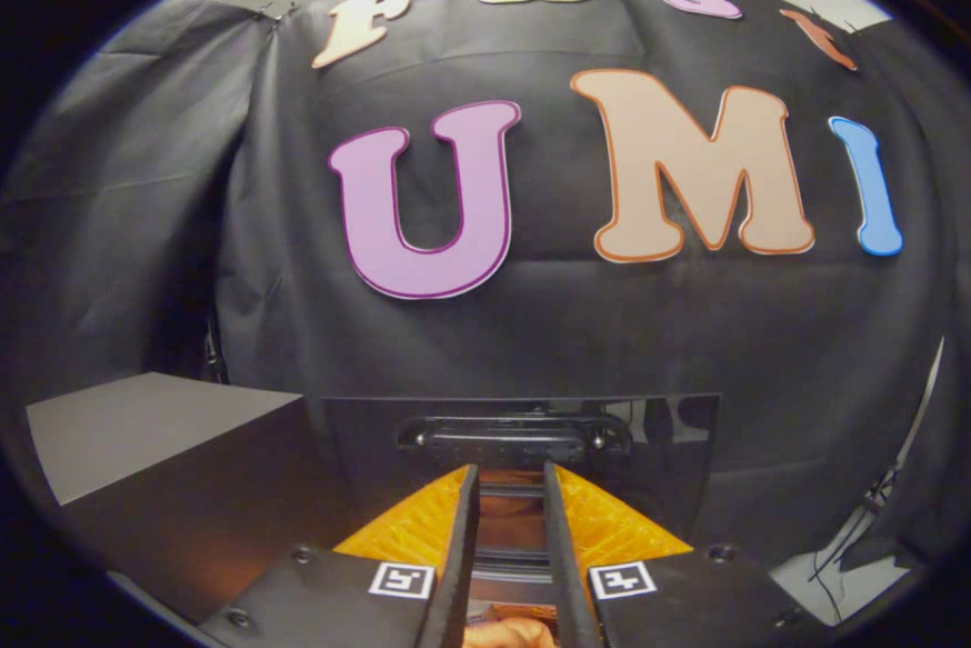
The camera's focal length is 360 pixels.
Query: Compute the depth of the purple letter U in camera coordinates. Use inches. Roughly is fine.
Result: 17 in.
